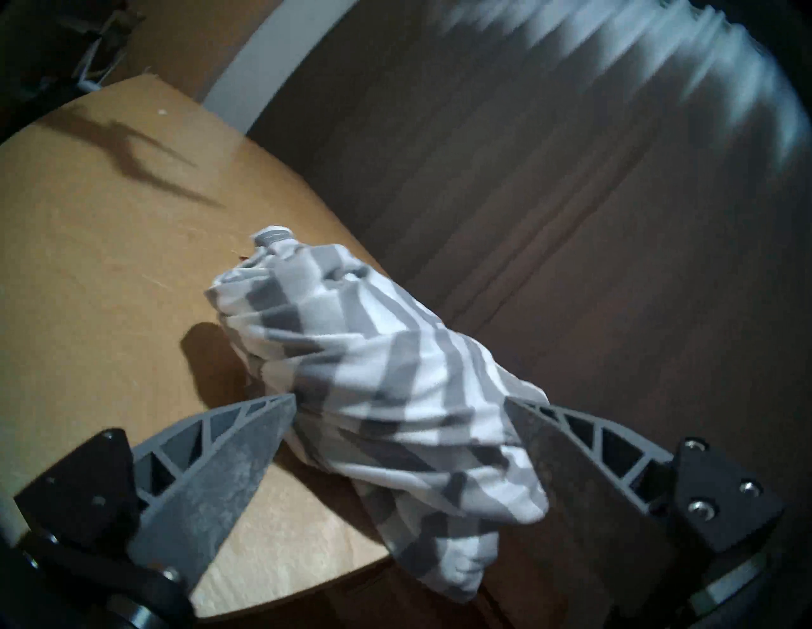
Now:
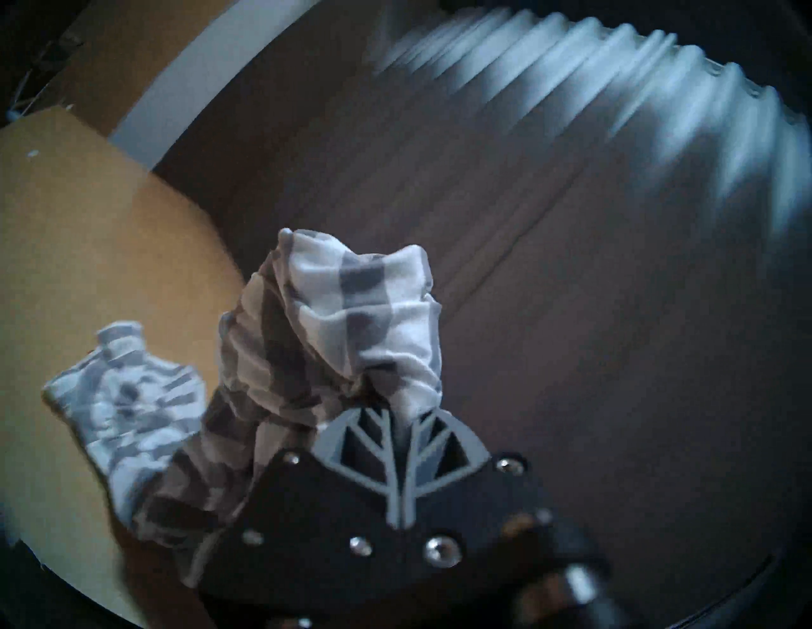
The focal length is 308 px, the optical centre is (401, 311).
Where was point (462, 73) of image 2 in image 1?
[535, 29]
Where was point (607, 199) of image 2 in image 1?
[685, 159]
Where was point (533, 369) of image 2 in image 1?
[614, 319]
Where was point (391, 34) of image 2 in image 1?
out of view
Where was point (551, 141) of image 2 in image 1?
[629, 100]
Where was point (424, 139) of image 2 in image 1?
[501, 96]
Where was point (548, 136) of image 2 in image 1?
[626, 95]
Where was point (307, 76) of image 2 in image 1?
[374, 37]
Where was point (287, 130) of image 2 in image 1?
[356, 92]
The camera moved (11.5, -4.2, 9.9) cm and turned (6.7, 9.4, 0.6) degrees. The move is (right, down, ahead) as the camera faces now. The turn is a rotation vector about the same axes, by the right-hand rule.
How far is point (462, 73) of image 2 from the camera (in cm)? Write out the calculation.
In image 1: (535, 29)
Lens distortion: too large to triangulate
Depth by eye ~ 150.6 cm
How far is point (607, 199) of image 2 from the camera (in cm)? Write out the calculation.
In image 1: (685, 159)
Lens distortion: too large to triangulate
Depth by eye ~ 93.4 cm
